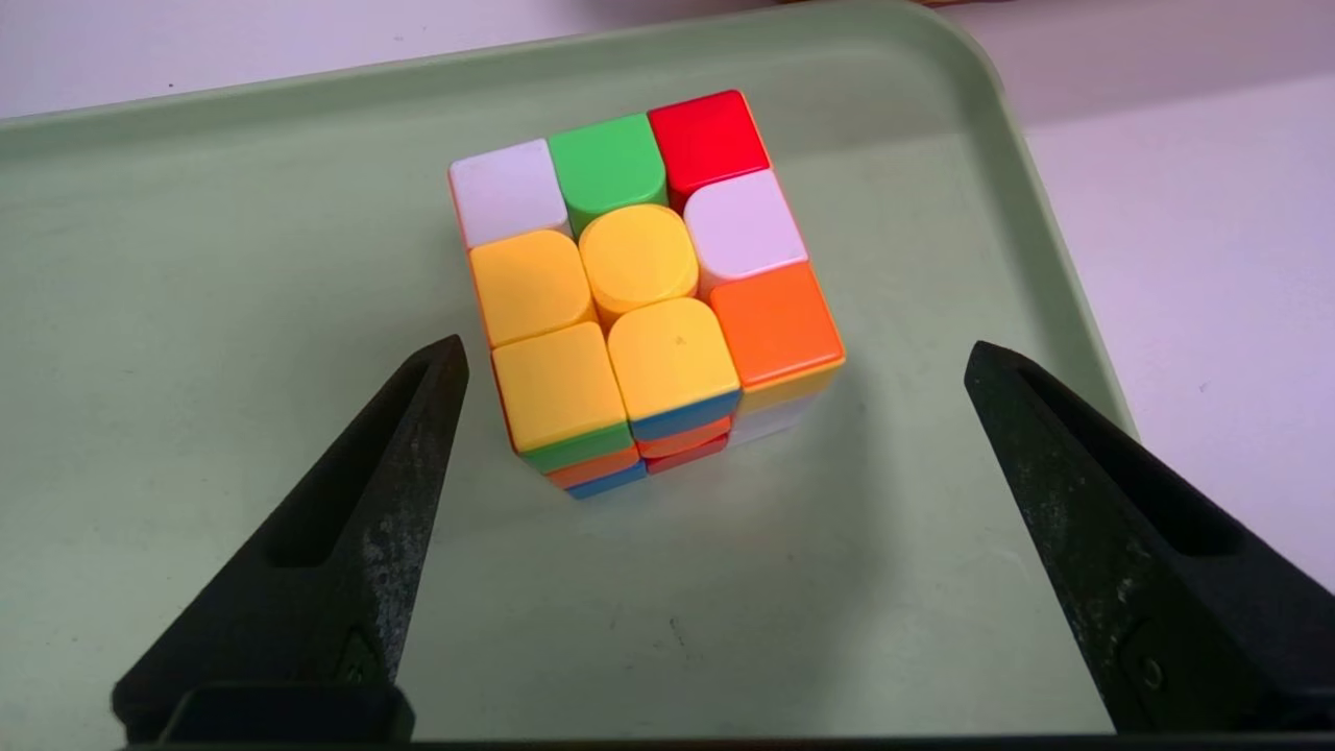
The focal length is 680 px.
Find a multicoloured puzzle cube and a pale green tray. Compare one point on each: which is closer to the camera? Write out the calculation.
Multicoloured puzzle cube: at (641, 292), depth ≈ 11.1 cm
Pale green tray: at (208, 312), depth ≈ 17.1 cm
Depths: 11.1 < 17.1
Closer: multicoloured puzzle cube
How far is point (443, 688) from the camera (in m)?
0.145
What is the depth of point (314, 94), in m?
0.183
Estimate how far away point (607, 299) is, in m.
0.112
